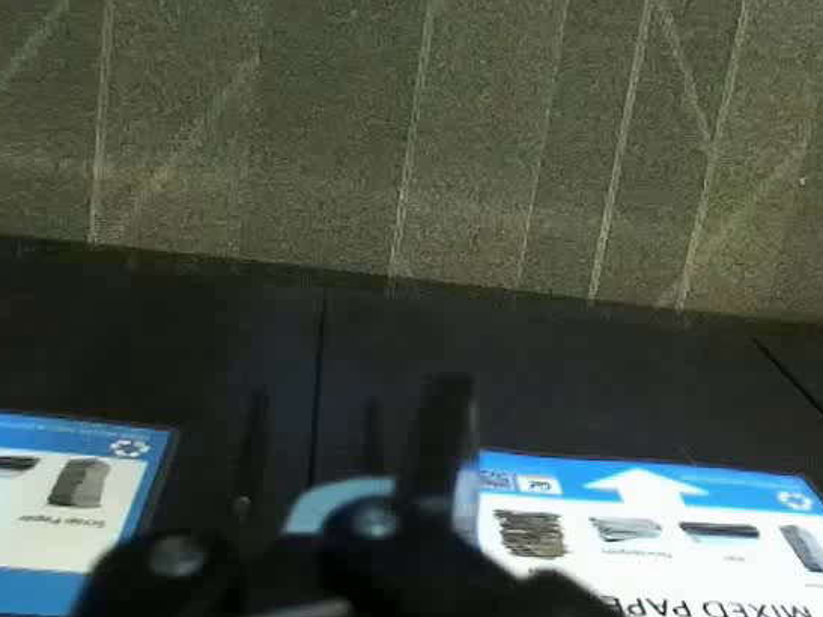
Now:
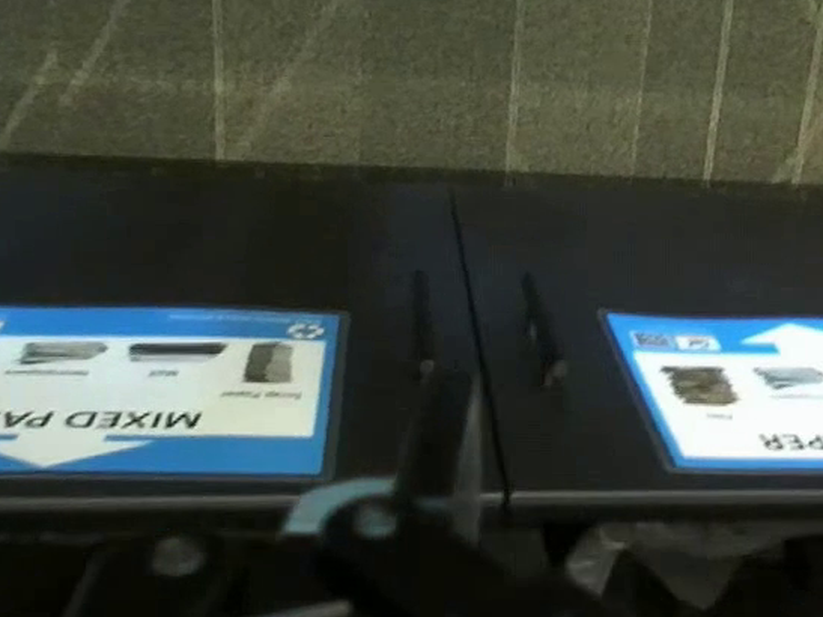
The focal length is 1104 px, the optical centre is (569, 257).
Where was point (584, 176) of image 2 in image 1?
[468, 286]
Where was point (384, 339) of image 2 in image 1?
[209, 464]
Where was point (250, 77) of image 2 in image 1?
[132, 162]
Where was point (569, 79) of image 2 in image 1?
[459, 188]
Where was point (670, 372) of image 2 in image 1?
[503, 517]
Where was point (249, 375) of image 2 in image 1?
[54, 497]
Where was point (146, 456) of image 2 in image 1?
out of view
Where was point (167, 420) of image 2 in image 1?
out of view
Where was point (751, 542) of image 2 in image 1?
out of view
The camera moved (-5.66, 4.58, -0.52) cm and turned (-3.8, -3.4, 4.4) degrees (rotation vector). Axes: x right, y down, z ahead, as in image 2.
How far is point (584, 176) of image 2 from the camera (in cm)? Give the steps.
In image 1: (468, 286)
Lens distortion: small
Corrected for the turn = (468, 286) rotated by (3.8, 3.4, -4.4) degrees = (533, 218)
Disparity in x = 533 - 584 = -51 px
Pixels from centre = 533 - 569 = -36 px
Depth = (focal length * move right - pixels from centre * move ahead) / disparity = (1104 * (-5.66) - (-36) * (-0.52)) / (-51) = (-6248.64 - 18.72) / (-51) = -6267.36 / (-51) = 122.9 cm
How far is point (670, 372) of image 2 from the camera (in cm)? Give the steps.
In image 1: (503, 517)
Lens distortion: small
Corrected for the turn = (503, 517) rotated by (3.8, 3.4, -4.4) degrees = (586, 442)
Disparity in x = 586 - 670 = -84 px
Pixels from centre = 586 - 569 = 17 px
Depth = (focal length * move right - pixels from centre * move ahead) / disparity = (1104 * (-5.66) - 17 * (-0.52)) / (-84) = (-6248.64 - (-8.84)) / (-84) = -6239.8 / (-84) = 74.3 cm
